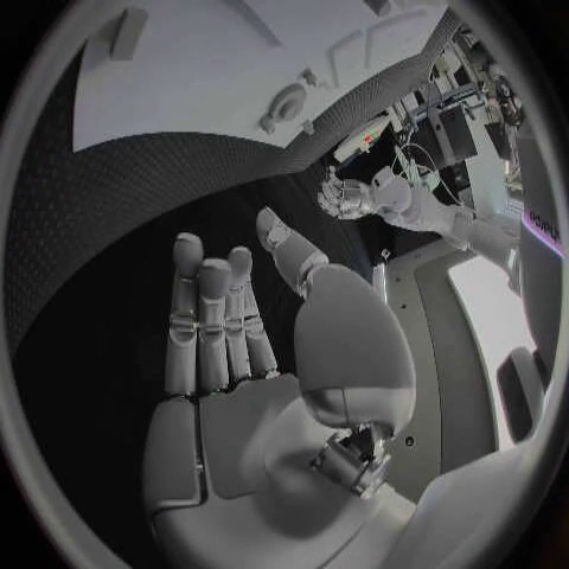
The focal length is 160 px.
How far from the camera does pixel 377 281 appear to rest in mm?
2422

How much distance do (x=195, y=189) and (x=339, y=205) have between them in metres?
0.319

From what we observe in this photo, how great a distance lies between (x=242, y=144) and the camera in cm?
21.9

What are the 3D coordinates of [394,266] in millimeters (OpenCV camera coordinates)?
(2079, -267, 2453)

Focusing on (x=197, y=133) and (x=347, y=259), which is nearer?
(x=197, y=133)

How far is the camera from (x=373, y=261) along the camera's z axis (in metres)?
2.713

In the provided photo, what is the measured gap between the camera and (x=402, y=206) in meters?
0.301

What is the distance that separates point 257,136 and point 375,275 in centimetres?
289.3

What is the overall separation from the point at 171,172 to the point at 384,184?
43.1 cm

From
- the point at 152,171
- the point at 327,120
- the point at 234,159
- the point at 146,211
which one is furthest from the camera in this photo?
the point at 327,120

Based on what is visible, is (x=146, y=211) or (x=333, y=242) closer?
(x=146, y=211)

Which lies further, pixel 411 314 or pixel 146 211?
pixel 411 314

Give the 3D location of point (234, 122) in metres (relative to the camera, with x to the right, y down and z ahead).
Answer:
(-0.058, -0.165, 0.159)

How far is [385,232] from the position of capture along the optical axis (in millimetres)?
2358

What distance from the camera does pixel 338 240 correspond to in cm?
162.6

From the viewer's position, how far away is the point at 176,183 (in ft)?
0.596

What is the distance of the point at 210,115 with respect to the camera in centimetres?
12.3

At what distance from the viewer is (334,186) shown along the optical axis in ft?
1.153

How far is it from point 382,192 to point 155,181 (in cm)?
45.1

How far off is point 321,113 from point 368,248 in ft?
9.299

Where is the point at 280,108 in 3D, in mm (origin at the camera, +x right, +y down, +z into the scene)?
(1, -193, 167)

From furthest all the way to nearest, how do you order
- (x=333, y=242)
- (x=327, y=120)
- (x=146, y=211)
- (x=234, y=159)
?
(x=333, y=242)
(x=327, y=120)
(x=234, y=159)
(x=146, y=211)

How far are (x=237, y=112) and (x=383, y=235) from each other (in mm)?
2972
